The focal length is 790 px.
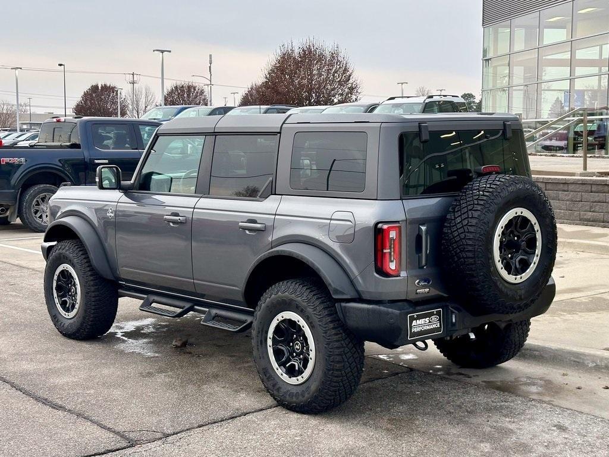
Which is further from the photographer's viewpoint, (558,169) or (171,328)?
(558,169)

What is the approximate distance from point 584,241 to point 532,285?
6814 millimetres

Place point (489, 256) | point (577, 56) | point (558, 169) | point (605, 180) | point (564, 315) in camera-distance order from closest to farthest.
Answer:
point (489, 256) → point (564, 315) → point (605, 180) → point (558, 169) → point (577, 56)

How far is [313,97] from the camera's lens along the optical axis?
50719 millimetres

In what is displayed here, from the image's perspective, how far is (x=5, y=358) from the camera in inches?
241

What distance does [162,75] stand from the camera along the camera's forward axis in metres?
61.2

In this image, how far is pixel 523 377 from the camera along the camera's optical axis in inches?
225

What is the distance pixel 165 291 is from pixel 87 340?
3.46ft

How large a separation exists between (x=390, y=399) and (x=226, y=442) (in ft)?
4.18

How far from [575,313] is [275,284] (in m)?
3.41

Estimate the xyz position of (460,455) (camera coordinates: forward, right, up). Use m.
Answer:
(4.24, 0.83, -1.21)

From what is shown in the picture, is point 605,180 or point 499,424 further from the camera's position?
point 605,180

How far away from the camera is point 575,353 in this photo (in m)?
5.93

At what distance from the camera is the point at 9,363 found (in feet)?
19.6

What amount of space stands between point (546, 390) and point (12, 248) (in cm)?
967

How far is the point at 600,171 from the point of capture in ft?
49.0

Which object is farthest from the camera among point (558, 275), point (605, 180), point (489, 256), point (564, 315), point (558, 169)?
point (558, 169)

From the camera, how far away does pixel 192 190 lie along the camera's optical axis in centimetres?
588

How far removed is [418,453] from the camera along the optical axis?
4258 mm

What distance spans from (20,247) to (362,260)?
9.53m

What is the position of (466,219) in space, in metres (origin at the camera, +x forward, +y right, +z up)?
(4.56, 0.93, 0.05)

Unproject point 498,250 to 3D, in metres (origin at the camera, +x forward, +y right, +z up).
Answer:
(4.62, 1.13, -0.13)

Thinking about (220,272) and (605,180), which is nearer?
(220,272)
